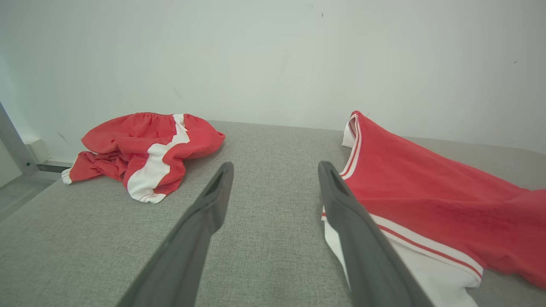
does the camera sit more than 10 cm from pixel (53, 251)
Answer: yes
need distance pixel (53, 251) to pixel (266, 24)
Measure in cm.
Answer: ~60.4 cm
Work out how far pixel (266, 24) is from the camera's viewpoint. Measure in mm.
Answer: ~532 mm
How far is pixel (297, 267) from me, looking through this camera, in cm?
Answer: ~19.7 cm
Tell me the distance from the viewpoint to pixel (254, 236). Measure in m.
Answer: ~0.220 m
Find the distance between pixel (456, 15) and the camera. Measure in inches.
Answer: ~19.7 in
